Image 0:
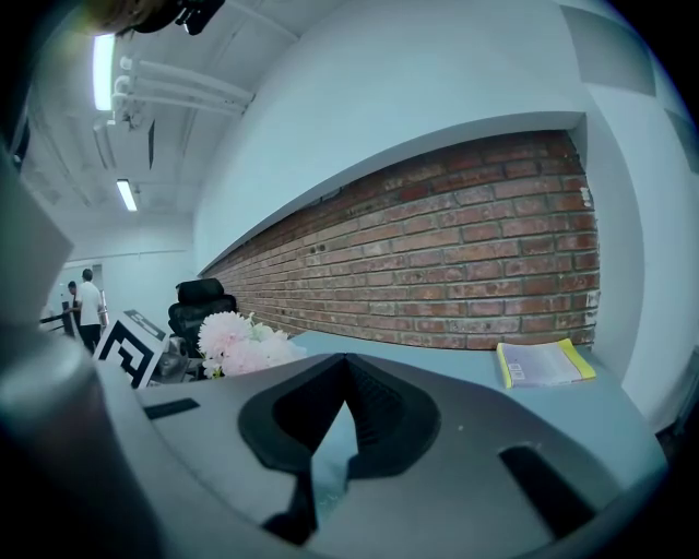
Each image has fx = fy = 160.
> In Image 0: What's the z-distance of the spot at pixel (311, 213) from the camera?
Close to 81.2 cm.
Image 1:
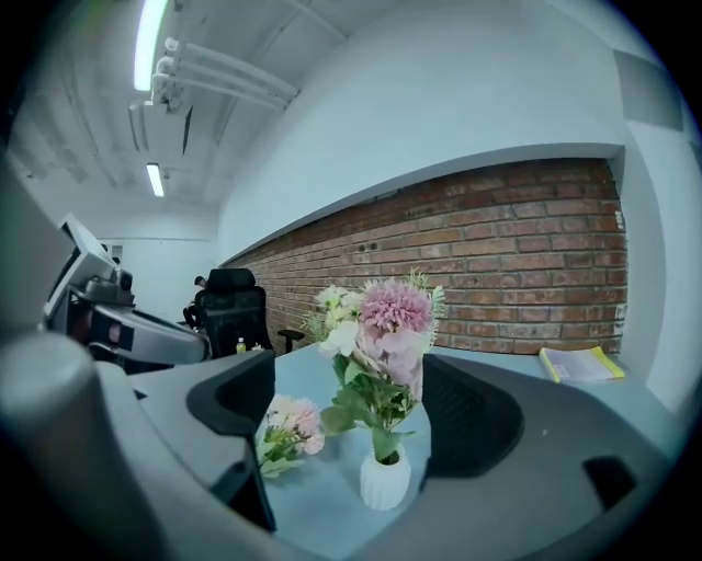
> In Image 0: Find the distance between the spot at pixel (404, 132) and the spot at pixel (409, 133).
Estimated: 1.5 cm.
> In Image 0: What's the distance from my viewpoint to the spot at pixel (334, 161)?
53.2 cm.
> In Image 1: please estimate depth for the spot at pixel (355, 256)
That's 86.7 cm.
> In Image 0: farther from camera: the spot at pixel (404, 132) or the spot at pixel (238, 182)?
The more distant is the spot at pixel (238, 182).
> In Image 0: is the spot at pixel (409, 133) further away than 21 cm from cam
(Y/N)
Y
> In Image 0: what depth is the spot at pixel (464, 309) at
Looks like 46.2 cm.
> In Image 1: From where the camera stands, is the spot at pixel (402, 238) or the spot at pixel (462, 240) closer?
The spot at pixel (462, 240).
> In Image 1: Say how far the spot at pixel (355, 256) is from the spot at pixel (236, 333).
99.7 cm or so.
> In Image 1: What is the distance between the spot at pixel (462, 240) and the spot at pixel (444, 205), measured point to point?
Straight line: 15.4 cm.
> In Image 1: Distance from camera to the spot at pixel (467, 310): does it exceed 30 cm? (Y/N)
Y
